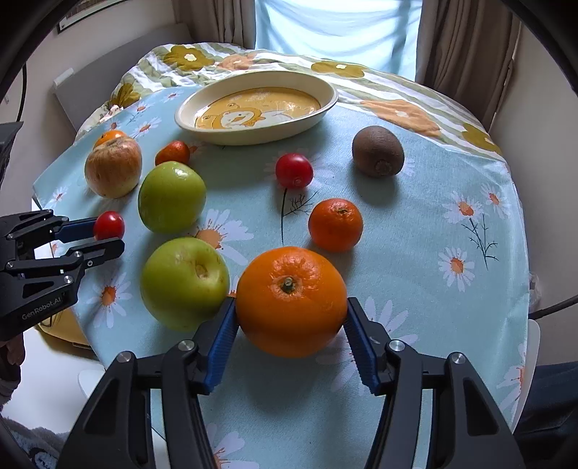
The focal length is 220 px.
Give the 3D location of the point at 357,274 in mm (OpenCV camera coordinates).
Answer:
(46, 18, 144)

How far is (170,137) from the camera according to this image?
0.241 metres

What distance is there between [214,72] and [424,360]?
1.324 meters

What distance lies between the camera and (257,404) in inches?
4.14

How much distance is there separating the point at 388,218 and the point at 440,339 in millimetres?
103

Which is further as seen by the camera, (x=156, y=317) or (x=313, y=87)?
(x=313, y=87)

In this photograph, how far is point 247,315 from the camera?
9.4 cm

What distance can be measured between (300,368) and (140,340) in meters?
0.113

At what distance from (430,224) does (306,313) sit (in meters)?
0.143

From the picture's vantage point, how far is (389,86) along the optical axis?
0.695 m

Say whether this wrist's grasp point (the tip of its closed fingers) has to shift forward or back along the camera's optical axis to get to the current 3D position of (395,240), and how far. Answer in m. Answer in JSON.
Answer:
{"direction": "forward", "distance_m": 0.027}

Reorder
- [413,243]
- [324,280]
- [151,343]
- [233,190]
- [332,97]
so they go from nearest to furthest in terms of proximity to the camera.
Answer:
1. [324,280]
2. [151,343]
3. [413,243]
4. [233,190]
5. [332,97]

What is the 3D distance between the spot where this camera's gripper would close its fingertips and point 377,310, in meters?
0.056

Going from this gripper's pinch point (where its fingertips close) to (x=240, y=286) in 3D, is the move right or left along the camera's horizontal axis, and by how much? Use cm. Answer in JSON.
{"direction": "left", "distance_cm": 2.5}

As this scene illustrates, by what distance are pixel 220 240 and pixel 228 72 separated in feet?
3.773

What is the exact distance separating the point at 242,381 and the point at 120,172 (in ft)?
0.693

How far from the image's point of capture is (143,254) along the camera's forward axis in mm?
156

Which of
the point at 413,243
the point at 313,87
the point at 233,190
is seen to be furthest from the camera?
the point at 313,87

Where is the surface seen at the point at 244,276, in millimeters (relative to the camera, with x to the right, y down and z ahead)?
(-21, 14, 103)

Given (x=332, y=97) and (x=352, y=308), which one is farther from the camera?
(x=332, y=97)

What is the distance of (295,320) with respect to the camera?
8.8 cm

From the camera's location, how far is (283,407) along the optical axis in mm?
104

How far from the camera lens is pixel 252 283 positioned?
0.098 m

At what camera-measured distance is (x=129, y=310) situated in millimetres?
133

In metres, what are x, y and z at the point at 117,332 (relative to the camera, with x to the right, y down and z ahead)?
(-0.133, 0.066, 0.123)

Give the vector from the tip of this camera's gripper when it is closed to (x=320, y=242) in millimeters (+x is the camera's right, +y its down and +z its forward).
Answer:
(19, -39, 13)

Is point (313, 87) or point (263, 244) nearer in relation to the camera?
point (263, 244)
